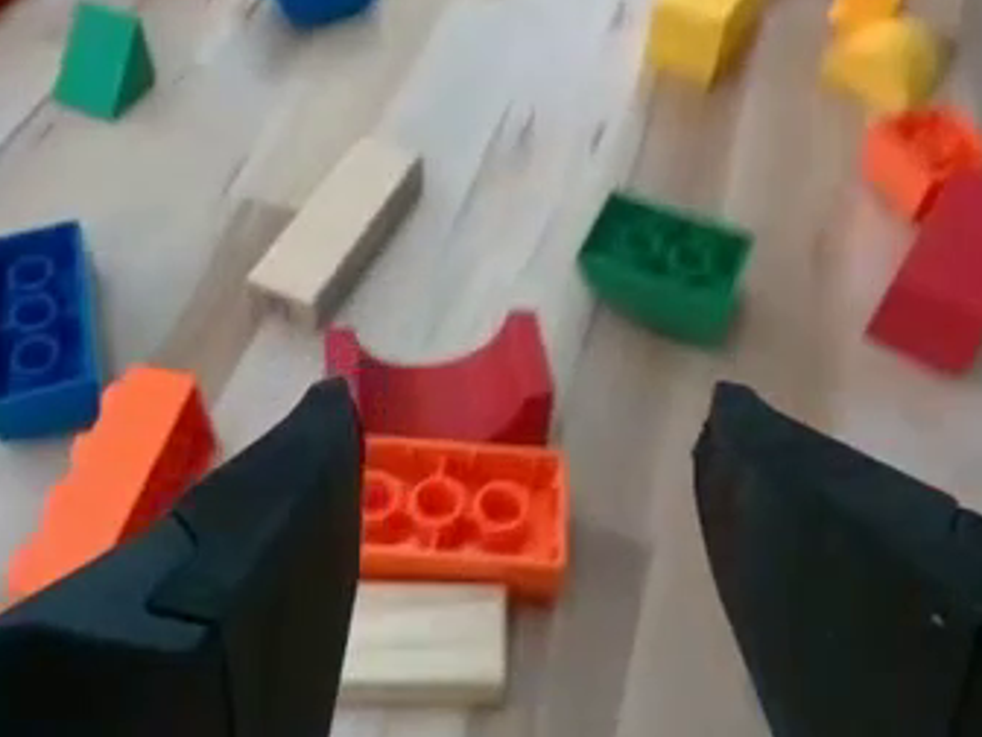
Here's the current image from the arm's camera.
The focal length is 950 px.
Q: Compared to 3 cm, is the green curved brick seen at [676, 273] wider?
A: Yep.
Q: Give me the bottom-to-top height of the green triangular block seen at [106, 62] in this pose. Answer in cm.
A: Around 3 cm.
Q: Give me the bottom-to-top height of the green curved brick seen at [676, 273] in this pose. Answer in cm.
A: Around 2 cm.
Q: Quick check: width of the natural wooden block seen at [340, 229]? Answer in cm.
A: Around 3 cm.
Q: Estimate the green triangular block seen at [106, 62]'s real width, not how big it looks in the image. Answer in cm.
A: Around 3 cm.
